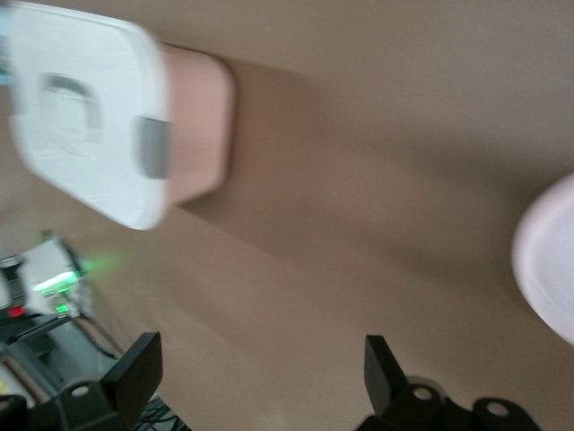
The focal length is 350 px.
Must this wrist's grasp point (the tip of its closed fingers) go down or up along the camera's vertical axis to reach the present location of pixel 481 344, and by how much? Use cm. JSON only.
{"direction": "down", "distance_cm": 8.4}

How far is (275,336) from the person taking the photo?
0.56 metres

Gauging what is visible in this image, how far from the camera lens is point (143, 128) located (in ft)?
1.27

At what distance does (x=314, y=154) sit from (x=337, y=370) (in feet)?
1.04

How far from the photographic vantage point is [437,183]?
367 mm

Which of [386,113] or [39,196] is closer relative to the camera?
[386,113]

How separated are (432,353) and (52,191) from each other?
0.90 m

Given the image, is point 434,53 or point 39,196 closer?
point 434,53

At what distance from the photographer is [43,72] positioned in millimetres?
467

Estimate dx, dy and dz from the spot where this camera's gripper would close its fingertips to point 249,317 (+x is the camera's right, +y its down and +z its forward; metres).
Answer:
(-0.055, 0.109, 0.419)

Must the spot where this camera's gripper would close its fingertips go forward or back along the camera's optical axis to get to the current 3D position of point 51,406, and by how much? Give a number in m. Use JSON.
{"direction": "back", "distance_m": 0.061}

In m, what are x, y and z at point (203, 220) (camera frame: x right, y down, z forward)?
(-0.144, 0.006, 0.580)

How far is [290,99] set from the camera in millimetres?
432

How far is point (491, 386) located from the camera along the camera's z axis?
0.39 meters

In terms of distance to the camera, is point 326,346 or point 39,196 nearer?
point 326,346

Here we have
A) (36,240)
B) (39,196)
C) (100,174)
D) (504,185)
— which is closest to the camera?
(504,185)

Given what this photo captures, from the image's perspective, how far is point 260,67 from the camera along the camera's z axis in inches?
17.42

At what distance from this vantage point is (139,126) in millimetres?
391

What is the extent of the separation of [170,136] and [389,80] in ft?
0.82

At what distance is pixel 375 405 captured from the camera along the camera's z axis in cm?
13.0

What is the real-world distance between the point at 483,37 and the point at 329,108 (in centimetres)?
16.5

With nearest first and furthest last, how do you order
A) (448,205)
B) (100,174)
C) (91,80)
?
1. (448,205)
2. (91,80)
3. (100,174)

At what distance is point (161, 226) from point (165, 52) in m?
0.34

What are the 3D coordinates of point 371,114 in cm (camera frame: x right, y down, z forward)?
(9.1, -11.3, 38.4)

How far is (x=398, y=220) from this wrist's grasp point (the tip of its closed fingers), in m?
0.28

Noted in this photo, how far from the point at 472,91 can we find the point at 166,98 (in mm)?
313

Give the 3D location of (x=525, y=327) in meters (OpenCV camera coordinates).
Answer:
(0.246, 0.115, 0.359)
